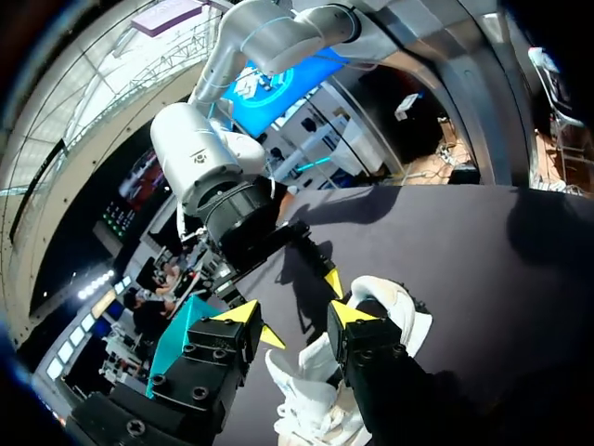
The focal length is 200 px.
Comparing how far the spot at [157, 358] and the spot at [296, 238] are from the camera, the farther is the spot at [157, 358].
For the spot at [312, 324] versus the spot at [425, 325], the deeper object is the spot at [312, 324].
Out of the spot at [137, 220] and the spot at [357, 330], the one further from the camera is the spot at [137, 220].
